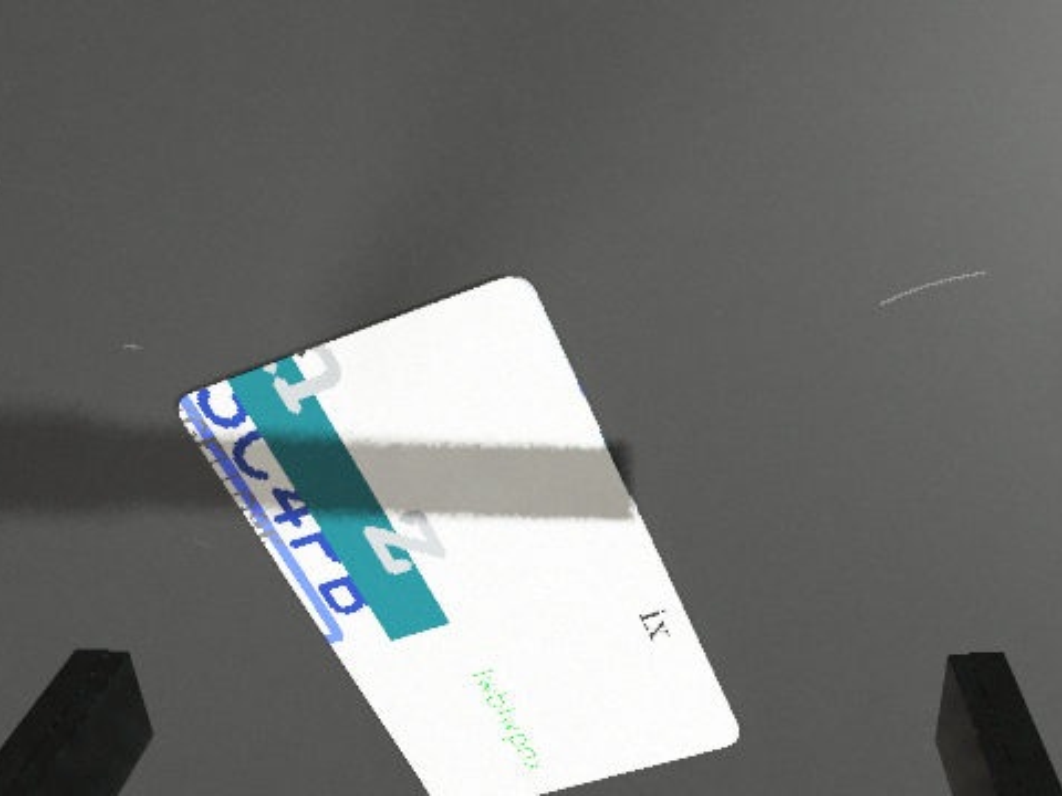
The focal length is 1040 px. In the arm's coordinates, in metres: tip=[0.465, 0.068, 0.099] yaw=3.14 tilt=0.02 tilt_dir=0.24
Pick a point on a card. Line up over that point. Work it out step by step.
Card: at (467, 547)
Spot straight below the gripper: (575, 488)
Offset right in the picture ≈ -0.016 m
Offset up in the picture ≈ -0.011 m
Picture right, in the arm's axes = (cos(yaw), sin(yaw)) = (cos(3.14), sin(3.14)) = (-1.000, 0.002)
Picture up, in the arm's axes = (-sin(yaw), cos(yaw)) = (-0.002, -1.000)
Move = offset right * picture right + offset up * picture up = -0.016 * (-1.000, 0.002) + (-0.011) * (-0.002, -1.000) = (0.016, 0.011) m
Goal = tip + move = (0.465, 0.068) + (0.016, 0.011) = (0.481, 0.079) m
Distance to move = sqrt(0.016^2 + 0.011^2) = 0.019 m
Lined up already (within 0.02 m)? 0.019 < 0.02, so yes
